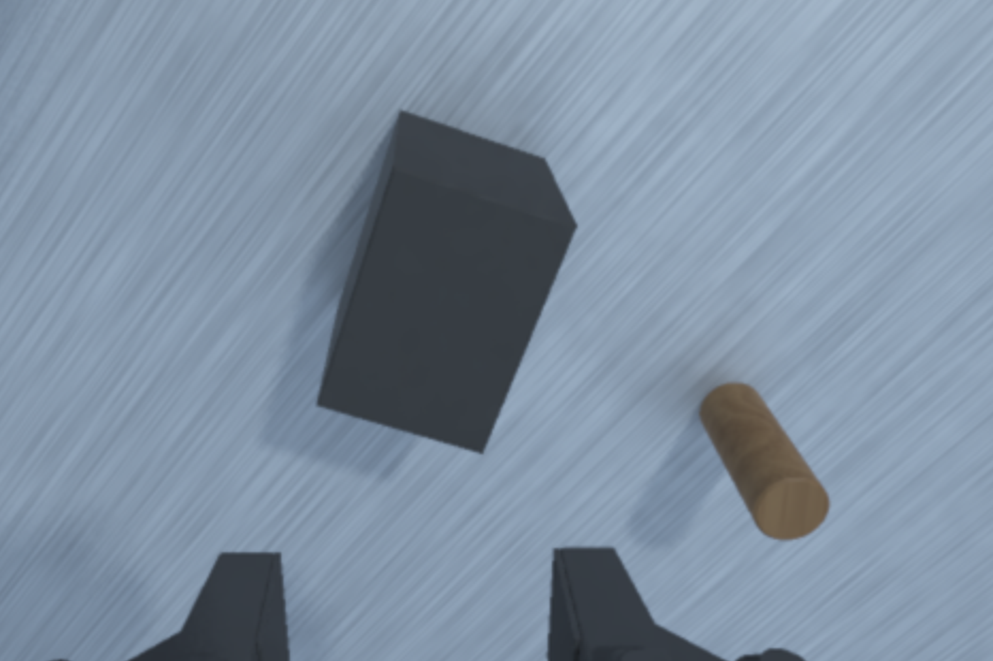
gap fingertips the block = 9.9 cm
tool tip to point (77, 506) = 22.0 cm
the cylinder horizontal side vs hand = right
vertical error from the gripper axis to point (229, 28), wrist view = 5.8 cm up
distance, fingertips to point (599, 510) = 19.7 cm
